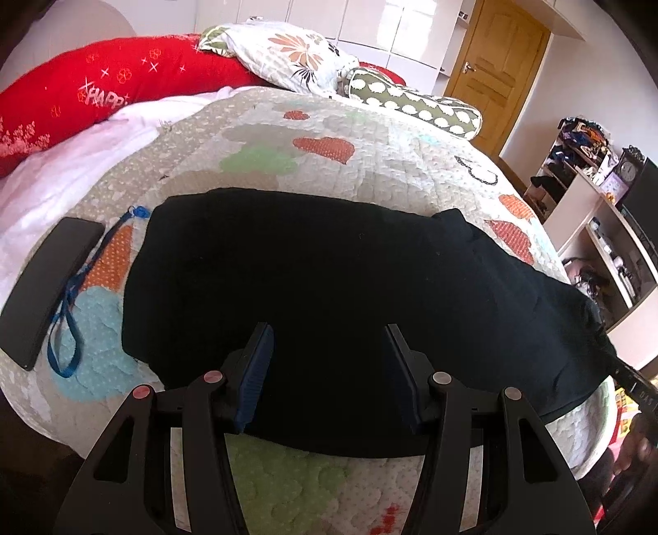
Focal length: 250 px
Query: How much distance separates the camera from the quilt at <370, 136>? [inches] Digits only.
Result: 15.7
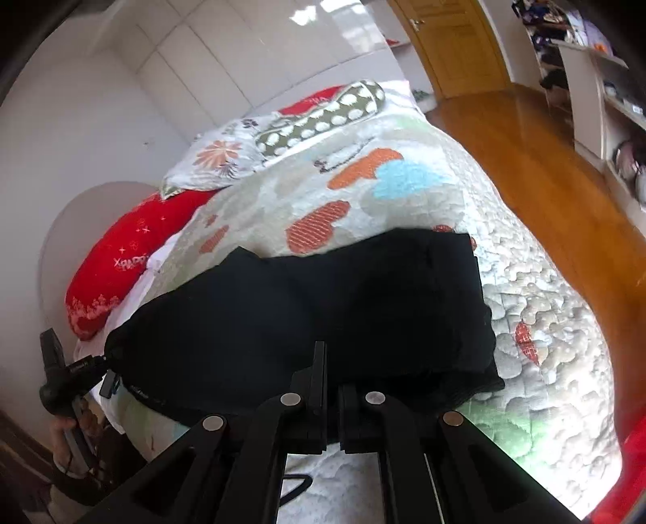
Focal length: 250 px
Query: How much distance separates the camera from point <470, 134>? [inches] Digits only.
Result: 48.4
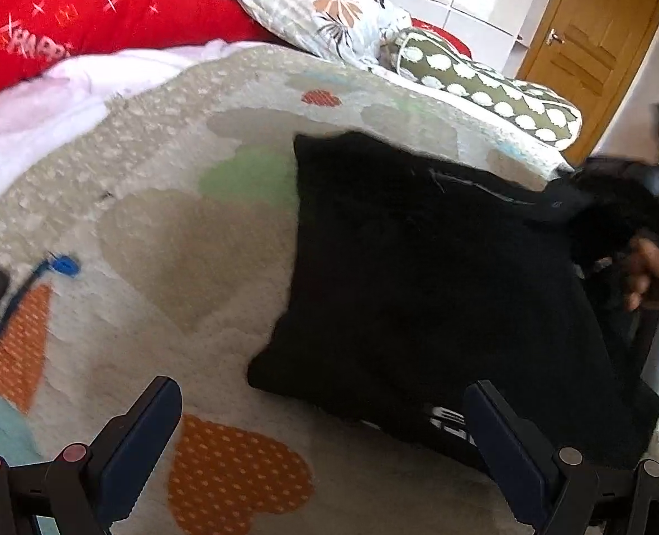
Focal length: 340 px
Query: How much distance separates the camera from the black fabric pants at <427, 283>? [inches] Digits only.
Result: 7.8
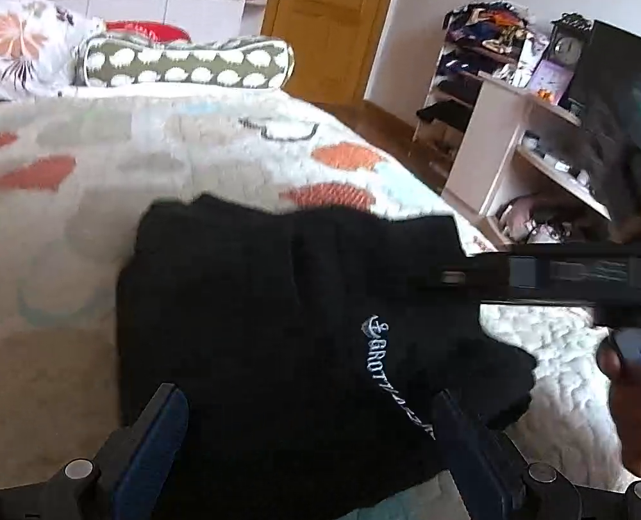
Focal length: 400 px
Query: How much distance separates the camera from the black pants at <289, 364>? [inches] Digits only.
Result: 6.6
